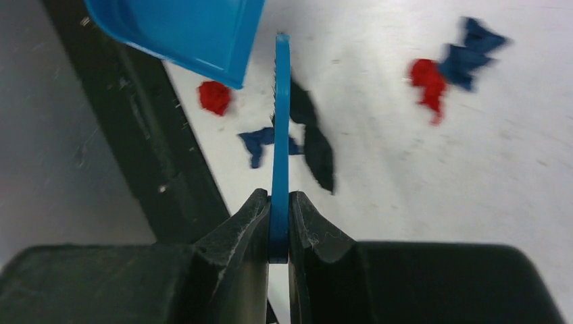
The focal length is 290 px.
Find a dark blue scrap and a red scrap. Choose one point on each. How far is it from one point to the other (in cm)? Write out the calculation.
Dark blue scrap: pixel (255, 138), depth ≈ 35.0 cm
Red scrap: pixel (213, 91), depth ≈ 33.2 cm
Difference across the image ≈ 6.9 cm
Depth difference = 35.0 − 33.2 = 1.8 cm
Total distance = √(difference across the image² + depth difference²) = √(6.9² + 1.8²) = 7.1 cm
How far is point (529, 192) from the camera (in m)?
0.28
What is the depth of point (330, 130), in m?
0.33
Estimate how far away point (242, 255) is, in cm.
6.7
